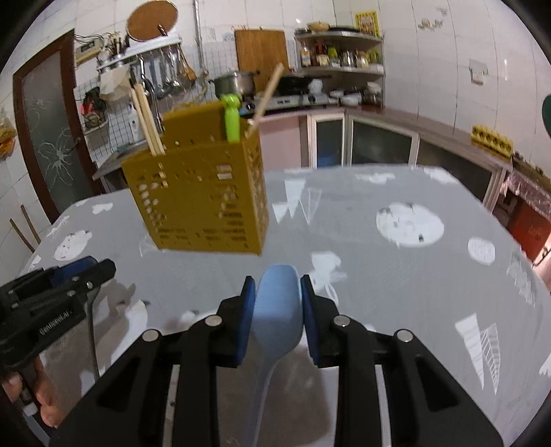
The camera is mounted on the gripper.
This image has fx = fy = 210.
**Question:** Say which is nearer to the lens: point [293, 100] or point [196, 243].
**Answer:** point [196, 243]

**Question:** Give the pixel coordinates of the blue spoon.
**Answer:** [277, 309]

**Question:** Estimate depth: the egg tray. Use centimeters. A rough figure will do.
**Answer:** not in frame

